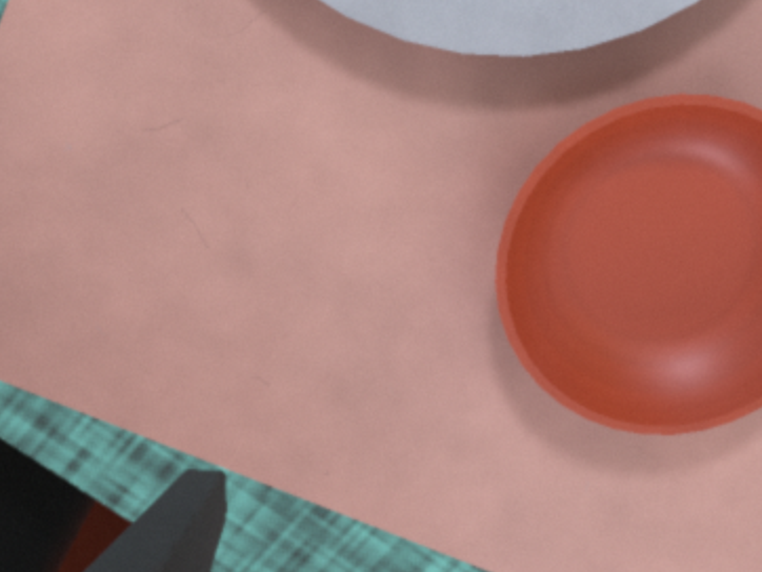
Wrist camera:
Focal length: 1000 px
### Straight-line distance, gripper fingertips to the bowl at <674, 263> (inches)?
6.6

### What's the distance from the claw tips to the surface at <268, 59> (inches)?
6.8

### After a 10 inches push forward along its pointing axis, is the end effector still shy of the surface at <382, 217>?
nope

